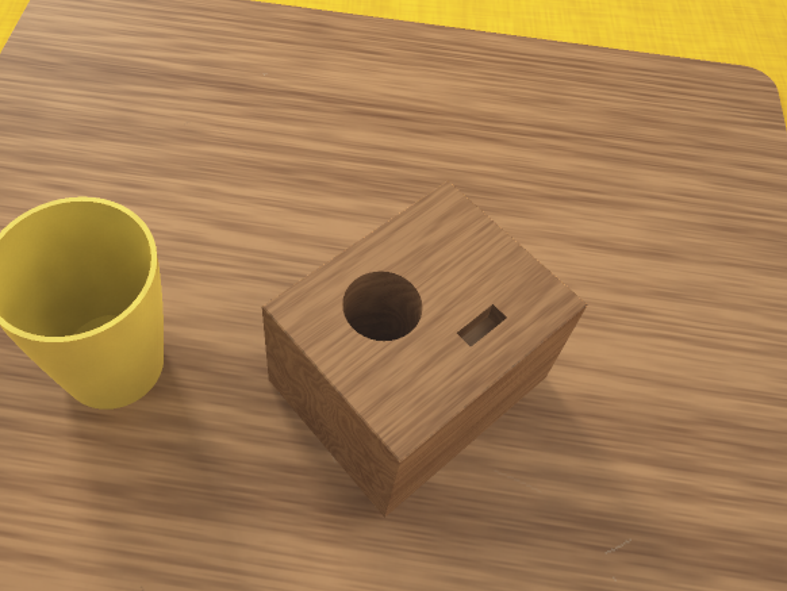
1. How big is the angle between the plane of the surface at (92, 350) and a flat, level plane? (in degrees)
86
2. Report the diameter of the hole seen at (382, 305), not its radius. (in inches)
1.1
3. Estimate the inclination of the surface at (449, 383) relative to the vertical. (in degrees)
90
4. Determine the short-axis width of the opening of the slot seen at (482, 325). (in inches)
0.3
